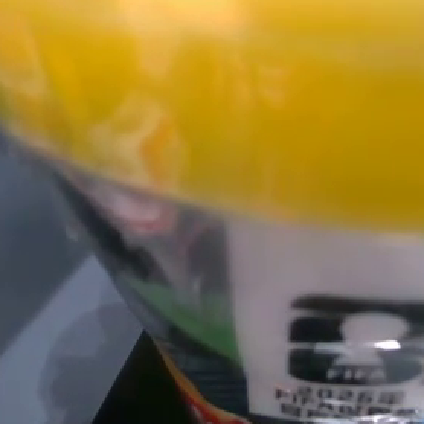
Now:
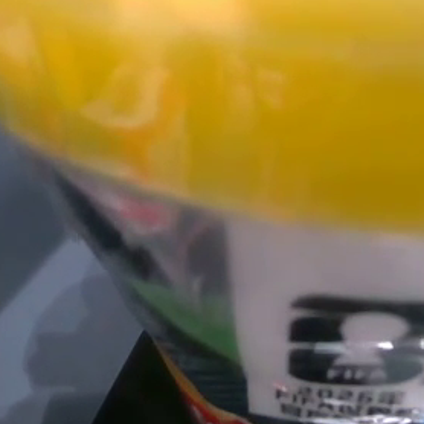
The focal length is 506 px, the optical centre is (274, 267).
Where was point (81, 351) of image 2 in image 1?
[96, 373]
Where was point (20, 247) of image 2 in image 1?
[39, 276]
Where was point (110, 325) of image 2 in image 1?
[123, 348]
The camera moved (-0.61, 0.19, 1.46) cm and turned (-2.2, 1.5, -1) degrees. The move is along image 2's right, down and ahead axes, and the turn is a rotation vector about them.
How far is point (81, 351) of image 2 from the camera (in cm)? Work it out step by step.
Match in image 1: (96, 373)
Lens distortion: small
Without the rotation = (96, 373) rotated by (2.2, -1.5, 1) degrees = (81, 351)
Shift in x = 81 - 81 = 0 px, too small to triangulate
Depth by eye: about 24.1 cm
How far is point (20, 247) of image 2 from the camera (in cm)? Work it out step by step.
Match in image 1: (39, 276)
Lens distortion: small
Without the rotation = (39, 276) rotated by (2.2, -1.5, 1) degrees = (23, 252)
Shift in y = 252 - 247 = 5 px, too small to triangulate
Depth by eye: about 26.5 cm
